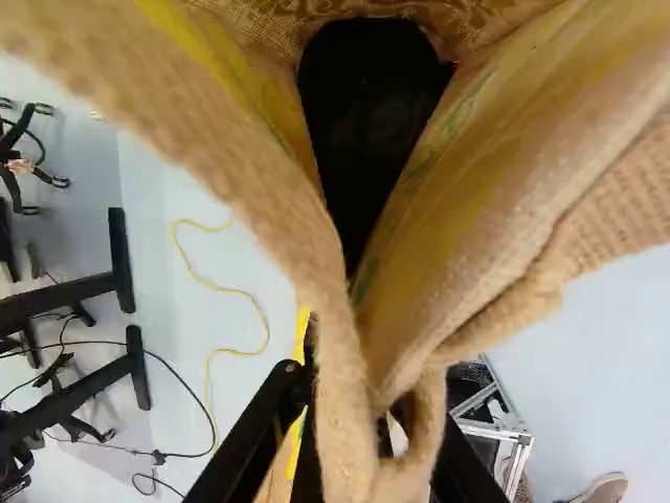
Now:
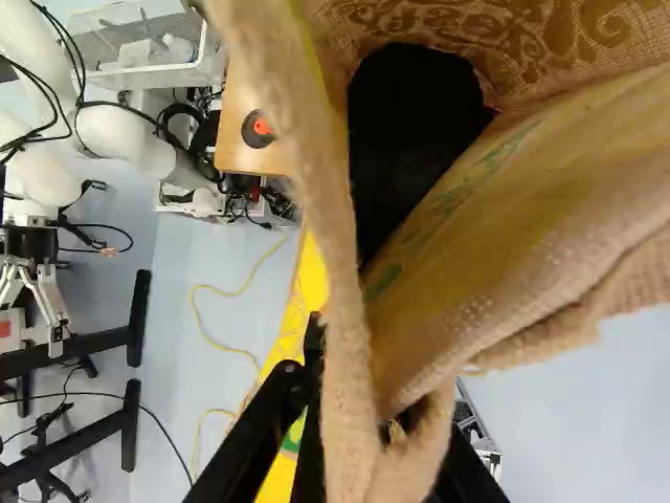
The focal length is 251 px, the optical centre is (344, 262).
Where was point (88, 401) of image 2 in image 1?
[92, 349]
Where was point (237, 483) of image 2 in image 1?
on the gripper
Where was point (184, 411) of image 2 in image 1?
[189, 352]
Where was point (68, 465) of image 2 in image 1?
[89, 408]
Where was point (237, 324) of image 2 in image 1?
[228, 262]
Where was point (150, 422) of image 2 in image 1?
[157, 364]
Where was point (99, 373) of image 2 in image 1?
[96, 321]
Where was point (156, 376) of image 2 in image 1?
[154, 320]
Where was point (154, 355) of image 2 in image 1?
[147, 299]
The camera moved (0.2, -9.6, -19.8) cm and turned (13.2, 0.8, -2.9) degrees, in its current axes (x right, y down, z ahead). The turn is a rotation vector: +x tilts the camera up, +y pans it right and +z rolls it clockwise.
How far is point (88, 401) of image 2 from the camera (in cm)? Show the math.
Match in image 1: (92, 349)
Lens distortion: too large to triangulate
Depth by eye ≈ 161.8 cm
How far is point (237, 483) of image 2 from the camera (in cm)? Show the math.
Match in image 1: it moves with the camera, so can't triangulate
Depth by eye ≈ 8.1 cm
